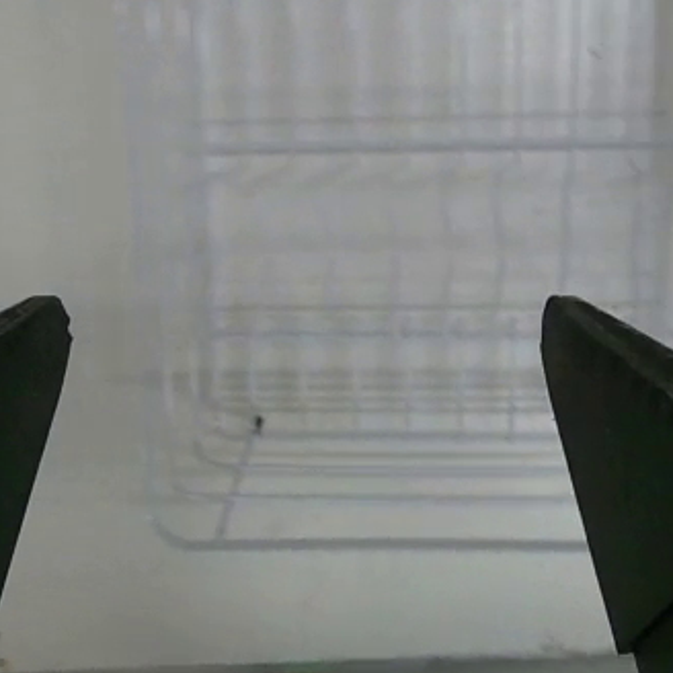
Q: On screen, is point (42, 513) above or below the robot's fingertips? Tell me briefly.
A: Point (42, 513) appears below the robot's fingertips in the photo.
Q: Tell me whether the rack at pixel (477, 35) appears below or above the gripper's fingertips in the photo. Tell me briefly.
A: In the photo, the rack at pixel (477, 35) is above the gripper's fingertips.
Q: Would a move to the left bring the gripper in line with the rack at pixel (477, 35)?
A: no
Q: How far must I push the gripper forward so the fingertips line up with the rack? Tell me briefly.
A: 289 mm from the fingertips.
